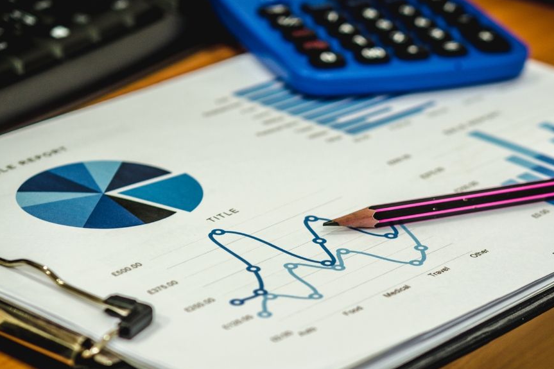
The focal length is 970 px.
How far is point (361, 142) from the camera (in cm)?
41.3
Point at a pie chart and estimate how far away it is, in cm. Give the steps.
Position in the image: (108, 195)
Endpoints: (15, 196), (201, 192)
Size in pixels = √((201 − 15)² + (196 − 192)²) = 186 px
Real size ≈ 7.1 cm
Depth = focal length × real size / size in pixels = 970 × 7.1 / 186 = 37.0 cm
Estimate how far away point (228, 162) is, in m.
0.393
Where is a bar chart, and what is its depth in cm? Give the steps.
Position in the image: (337, 108)
Endpoints: (233, 93), (430, 106)
Size in pixels = √((430 − 233)² + (106 − 93)²) = 197 px
Real size ≈ 9.1 cm
Depth = focal length × real size / size in pixels = 970 × 9.1 / 197 = 44.8 cm
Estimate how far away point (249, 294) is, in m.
0.320
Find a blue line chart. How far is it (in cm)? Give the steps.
Position in the image: (311, 263)
Endpoints: (247, 271), (426, 246)
Size in pixels = √((426 − 247)² + (271 − 246)²) = 181 px
Real size ≈ 6.3 cm
Depth = focal length × real size / size in pixels = 970 × 6.3 / 181 = 33.8 cm
